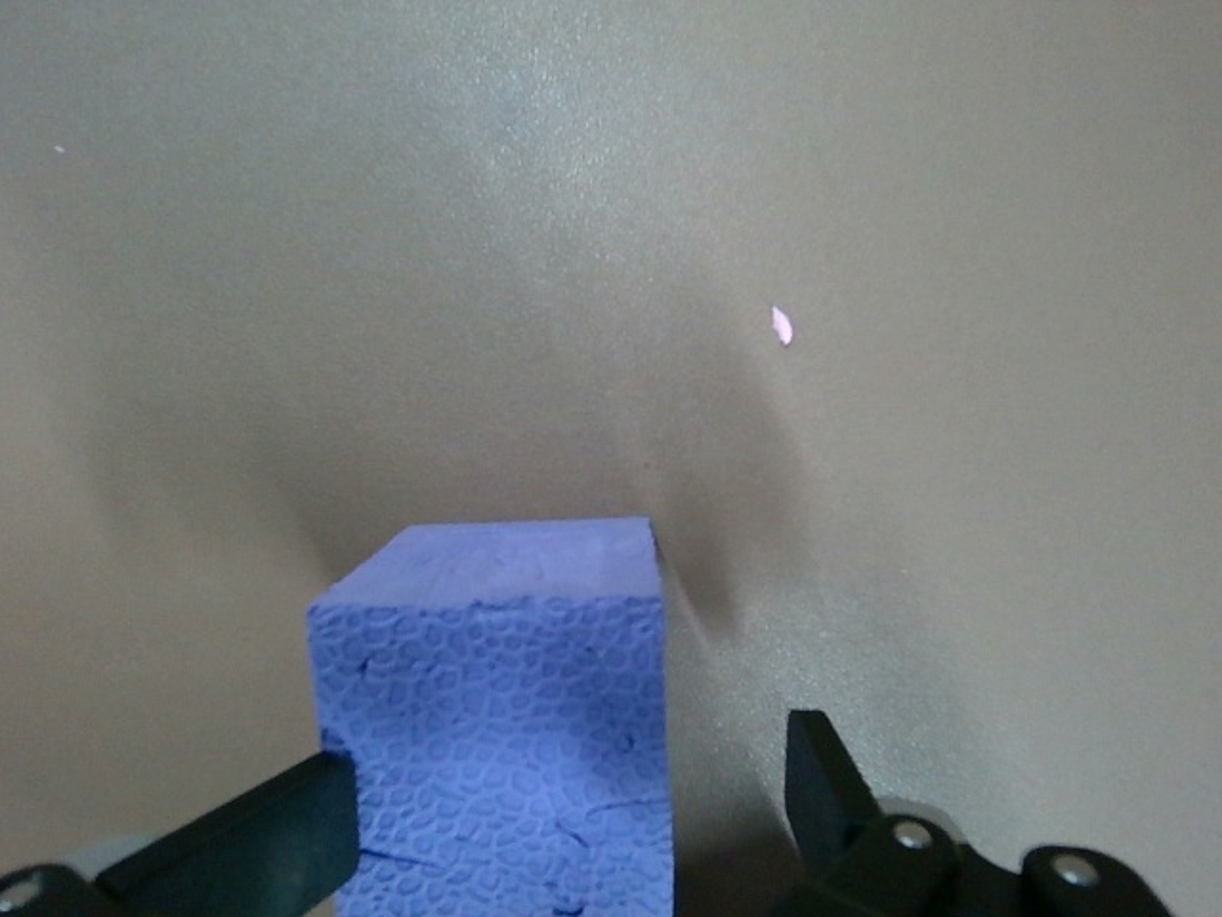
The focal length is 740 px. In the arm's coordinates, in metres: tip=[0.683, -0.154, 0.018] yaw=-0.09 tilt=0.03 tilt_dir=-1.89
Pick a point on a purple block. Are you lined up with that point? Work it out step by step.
Purple block: pixel (508, 717)
Going straight down, the gripper lands at: (570, 746)
Error right in the image ≈ -0.007 m
Error up in the image ≈ 0.026 m
Image right, in the arm's axes = (cos(yaw), sin(yaw)) = (cos(-0.09), sin(-0.09)) = (0.996, -0.090)
Image up, in the arm's axes = (-sin(yaw), cos(yaw)) = (0.090, 0.996)
Move = error right × image right + error up × image up = -0.007 × (0.996, -0.090) + 0.026 × (0.090, 0.996) = (-0.005, 0.027) m
Target = tip + move = (0.683, -0.154) + (-0.005, 0.027) = (0.678, -0.127) m
Distance to move = √((-0.005)² + 0.027²) = 0.027 m
Lined up (within 0.02 m)? 0.027 ≥ 0.02, so no
